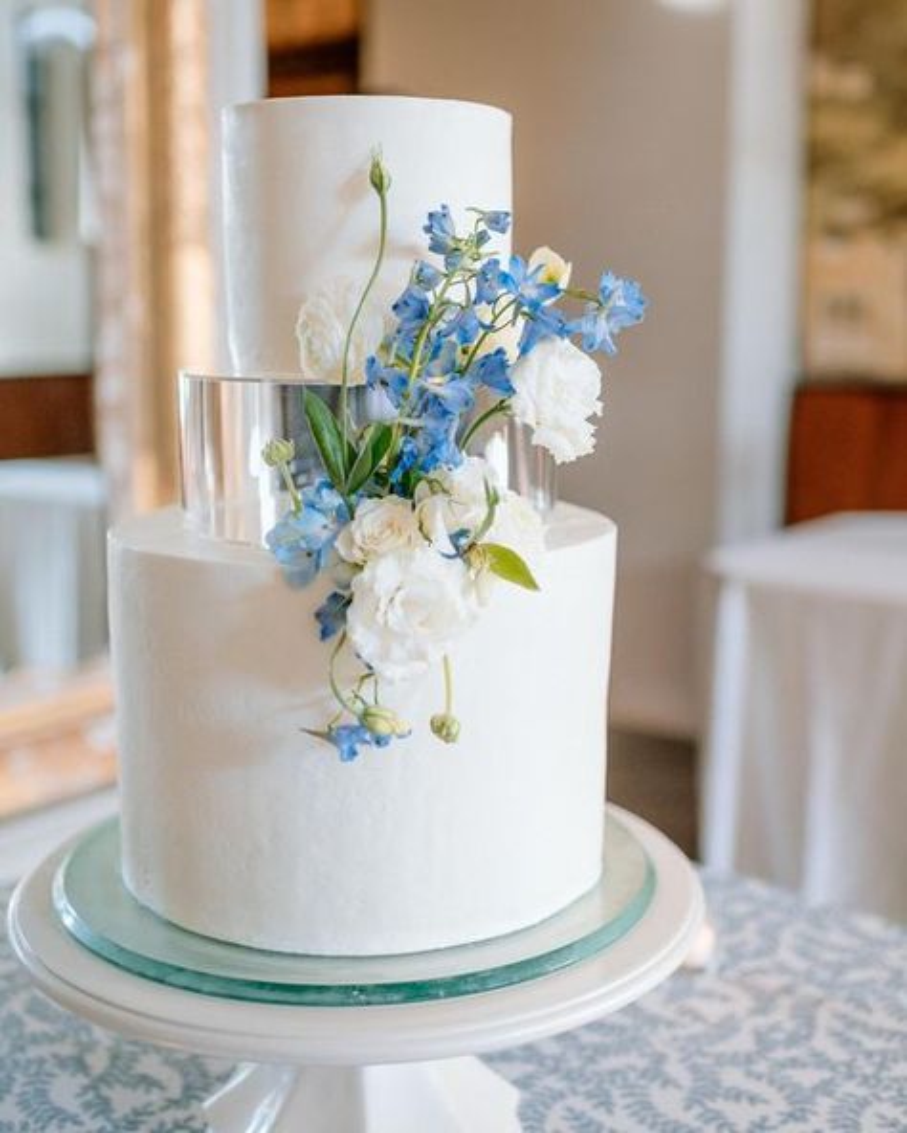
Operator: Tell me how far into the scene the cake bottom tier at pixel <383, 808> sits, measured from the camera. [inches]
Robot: 35 in
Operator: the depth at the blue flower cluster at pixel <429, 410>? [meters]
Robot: 0.82 m
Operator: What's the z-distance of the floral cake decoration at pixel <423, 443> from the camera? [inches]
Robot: 32 in
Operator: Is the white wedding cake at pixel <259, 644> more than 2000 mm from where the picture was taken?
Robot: no
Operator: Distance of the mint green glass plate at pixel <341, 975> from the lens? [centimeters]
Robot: 87 cm
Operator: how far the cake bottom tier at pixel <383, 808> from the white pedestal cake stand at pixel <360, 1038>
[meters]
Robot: 0.10 m
